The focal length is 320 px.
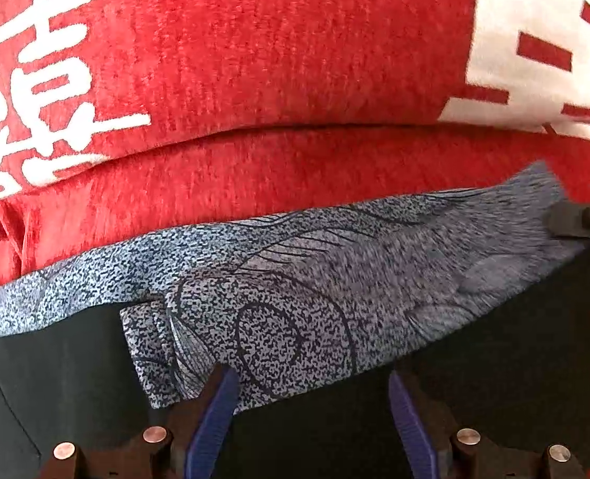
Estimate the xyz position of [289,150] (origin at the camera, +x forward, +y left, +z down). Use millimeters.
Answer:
(196, 4, -55)

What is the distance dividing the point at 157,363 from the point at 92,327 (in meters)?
0.041

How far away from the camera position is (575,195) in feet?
0.635

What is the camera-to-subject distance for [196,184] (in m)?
0.189

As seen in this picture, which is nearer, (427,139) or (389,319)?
(389,319)

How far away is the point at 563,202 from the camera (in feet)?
0.401

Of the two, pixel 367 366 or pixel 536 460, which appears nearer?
pixel 536 460

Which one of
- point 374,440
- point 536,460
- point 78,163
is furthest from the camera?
point 78,163

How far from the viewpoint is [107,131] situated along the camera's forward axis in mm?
144

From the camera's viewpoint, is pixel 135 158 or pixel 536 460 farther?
pixel 135 158

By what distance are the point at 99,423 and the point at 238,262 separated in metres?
0.096

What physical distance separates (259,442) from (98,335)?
8.2cm

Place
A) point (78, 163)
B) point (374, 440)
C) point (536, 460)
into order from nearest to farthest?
point (536, 460) < point (374, 440) < point (78, 163)

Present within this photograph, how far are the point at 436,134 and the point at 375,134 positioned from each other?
4.7 cm

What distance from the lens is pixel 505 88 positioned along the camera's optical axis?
0.169 metres

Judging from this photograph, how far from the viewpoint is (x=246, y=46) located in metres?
0.134

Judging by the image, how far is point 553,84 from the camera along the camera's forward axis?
0.167 m

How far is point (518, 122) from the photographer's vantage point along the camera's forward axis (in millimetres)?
200

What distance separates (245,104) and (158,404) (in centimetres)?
14.3

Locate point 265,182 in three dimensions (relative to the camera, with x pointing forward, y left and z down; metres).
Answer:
(0.187, 0.017, -0.033)

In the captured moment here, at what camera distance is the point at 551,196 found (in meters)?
0.129

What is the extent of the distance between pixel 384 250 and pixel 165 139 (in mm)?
126

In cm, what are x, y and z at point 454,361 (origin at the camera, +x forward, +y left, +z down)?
(12.3, -7.0, 5.2)
